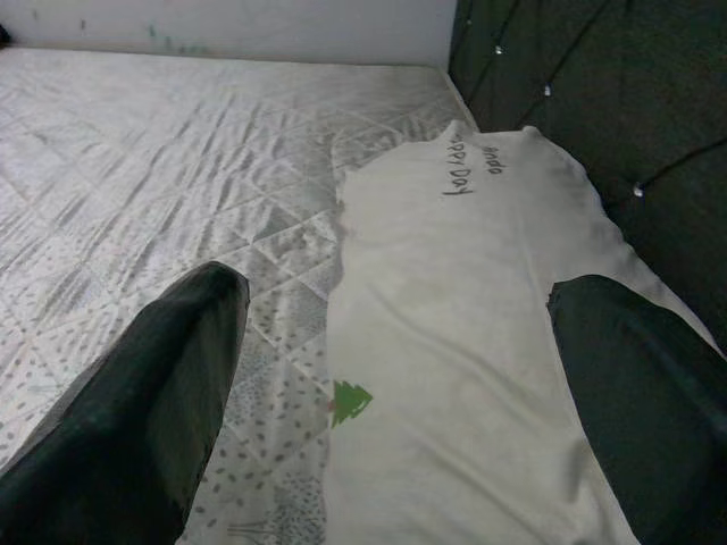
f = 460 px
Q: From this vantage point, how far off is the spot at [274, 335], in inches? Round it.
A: The z-distance from the camera to the spot at [274, 335] is 22 in.
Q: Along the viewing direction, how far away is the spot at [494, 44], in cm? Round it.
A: Relative to the camera, the spot at [494, 44] sits at a depth of 93 cm.
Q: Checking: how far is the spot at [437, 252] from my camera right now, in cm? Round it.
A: The camera sees the spot at [437, 252] at a depth of 43 cm.
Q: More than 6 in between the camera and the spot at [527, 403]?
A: Yep
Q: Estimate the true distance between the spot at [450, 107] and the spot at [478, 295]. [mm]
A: distance from the spot at [450, 107] to the spot at [478, 295] is roughly 857 mm
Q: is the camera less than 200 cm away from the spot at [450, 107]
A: Yep
